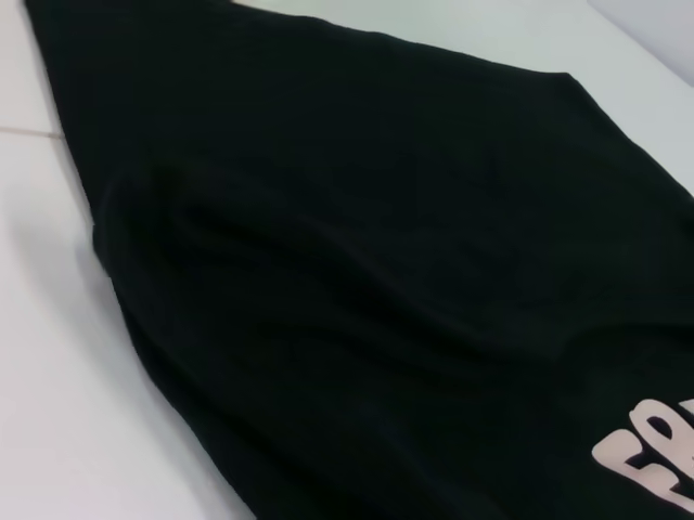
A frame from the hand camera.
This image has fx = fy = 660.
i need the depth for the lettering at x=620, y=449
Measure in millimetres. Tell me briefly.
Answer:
The depth of the lettering at x=620, y=449 is 288 millimetres.
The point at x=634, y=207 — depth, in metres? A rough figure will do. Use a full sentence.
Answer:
The z-distance from the camera to the point at x=634, y=207 is 0.50 metres.
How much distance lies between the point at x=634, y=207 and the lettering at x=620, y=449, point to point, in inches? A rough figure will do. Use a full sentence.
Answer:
The actual distance between the point at x=634, y=207 and the lettering at x=620, y=449 is close to 10 inches.
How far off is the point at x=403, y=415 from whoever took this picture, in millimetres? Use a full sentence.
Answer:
The distance from the camera to the point at x=403, y=415 is 247 millimetres.
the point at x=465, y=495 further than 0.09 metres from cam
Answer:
Yes.
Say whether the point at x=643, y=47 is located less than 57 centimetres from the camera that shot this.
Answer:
No.
